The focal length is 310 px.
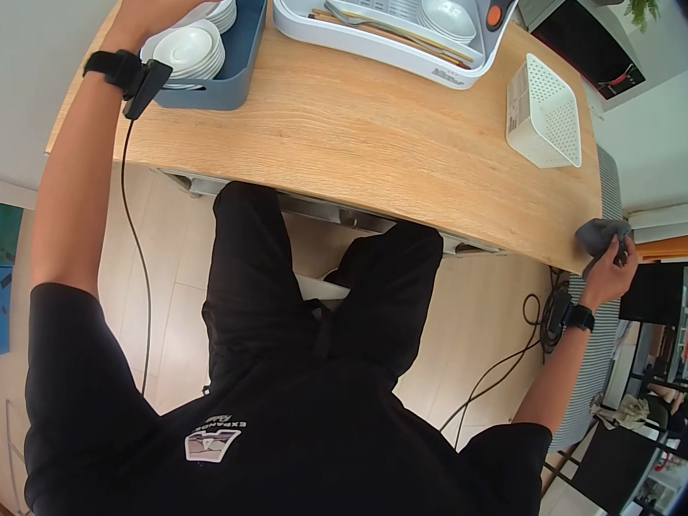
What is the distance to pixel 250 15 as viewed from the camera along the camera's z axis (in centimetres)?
36.5

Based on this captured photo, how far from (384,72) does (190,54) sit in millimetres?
310

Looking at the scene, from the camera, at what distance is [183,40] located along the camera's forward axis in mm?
300

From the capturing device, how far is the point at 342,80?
434mm

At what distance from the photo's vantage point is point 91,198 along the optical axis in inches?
7.56

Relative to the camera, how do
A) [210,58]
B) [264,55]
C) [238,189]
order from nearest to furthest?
1. [210,58]
2. [264,55]
3. [238,189]

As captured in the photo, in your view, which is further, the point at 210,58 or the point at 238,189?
the point at 238,189

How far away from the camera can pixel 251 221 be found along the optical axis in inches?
25.18

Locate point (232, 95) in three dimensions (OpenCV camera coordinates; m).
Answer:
(-0.154, -0.244, 0.390)

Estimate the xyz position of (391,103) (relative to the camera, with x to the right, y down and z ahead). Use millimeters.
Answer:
(87, -243, 449)

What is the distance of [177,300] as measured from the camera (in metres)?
1.028

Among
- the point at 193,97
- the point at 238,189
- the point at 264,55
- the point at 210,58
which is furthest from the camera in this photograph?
the point at 238,189

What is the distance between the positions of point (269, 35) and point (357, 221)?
71.9cm

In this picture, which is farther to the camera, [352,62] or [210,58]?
[352,62]

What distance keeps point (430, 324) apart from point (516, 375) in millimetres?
665

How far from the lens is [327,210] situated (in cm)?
104.9

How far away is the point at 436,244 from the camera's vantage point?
0.780 meters

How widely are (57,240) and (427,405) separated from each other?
4.350 feet

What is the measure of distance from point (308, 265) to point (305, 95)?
0.863m

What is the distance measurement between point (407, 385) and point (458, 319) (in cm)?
34.3

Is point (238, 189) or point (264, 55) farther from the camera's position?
point (238, 189)

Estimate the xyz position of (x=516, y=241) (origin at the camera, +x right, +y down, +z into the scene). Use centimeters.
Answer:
(31.6, -2.8, 49.3)

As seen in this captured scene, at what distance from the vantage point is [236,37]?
1.221ft
